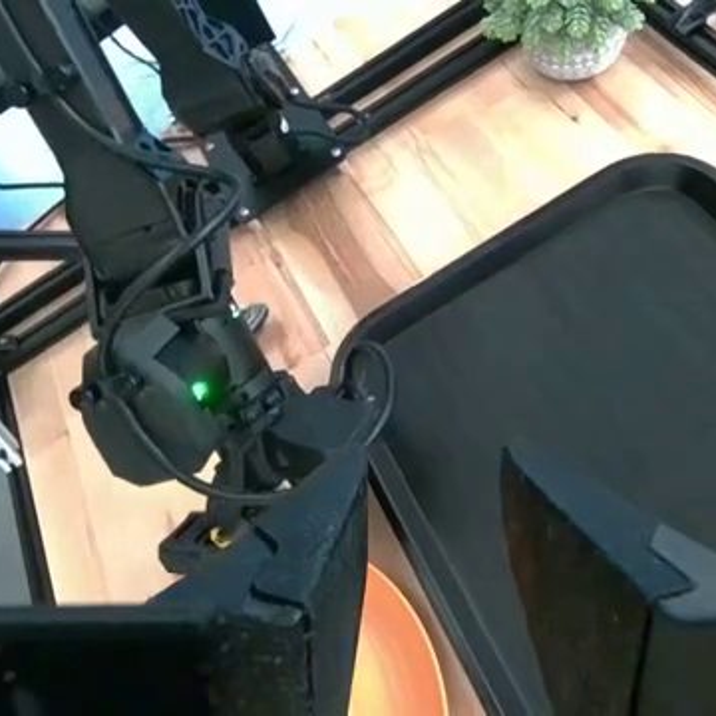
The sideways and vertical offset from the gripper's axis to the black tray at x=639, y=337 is 188 millimetres right and 99 millimetres down.
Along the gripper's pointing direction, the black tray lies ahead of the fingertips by 372 millimetres.
